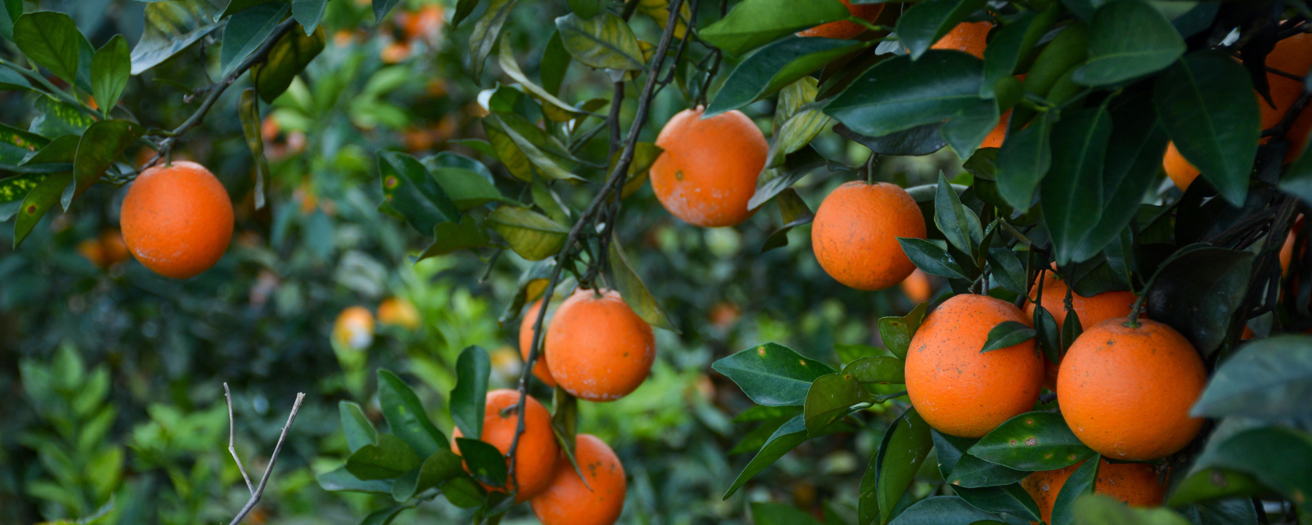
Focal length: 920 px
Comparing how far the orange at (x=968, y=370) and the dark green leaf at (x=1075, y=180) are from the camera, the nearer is the dark green leaf.
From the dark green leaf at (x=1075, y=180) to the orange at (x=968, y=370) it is 0.134 meters.
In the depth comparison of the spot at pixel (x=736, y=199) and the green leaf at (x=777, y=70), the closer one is the green leaf at (x=777, y=70).
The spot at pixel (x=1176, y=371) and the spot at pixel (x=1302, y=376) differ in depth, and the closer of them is the spot at pixel (x=1302, y=376).
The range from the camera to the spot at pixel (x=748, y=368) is 0.607 meters.
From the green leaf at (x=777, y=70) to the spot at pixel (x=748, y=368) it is 0.222 meters.
